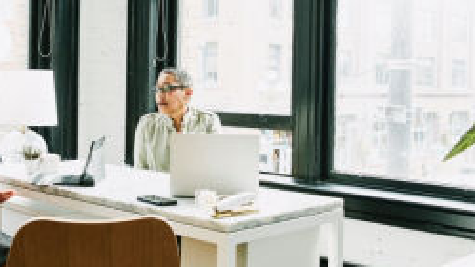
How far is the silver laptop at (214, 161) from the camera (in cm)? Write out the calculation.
Edge pixels: (169, 164), (259, 164)
True size ≈ 34.1 cm
Apparent size = 259 − 169 = 90 px
Focal length ≈ 620 px
Depth = focal length × true size / apparent size = 620 × 34.1 / 90 = 234.9 cm
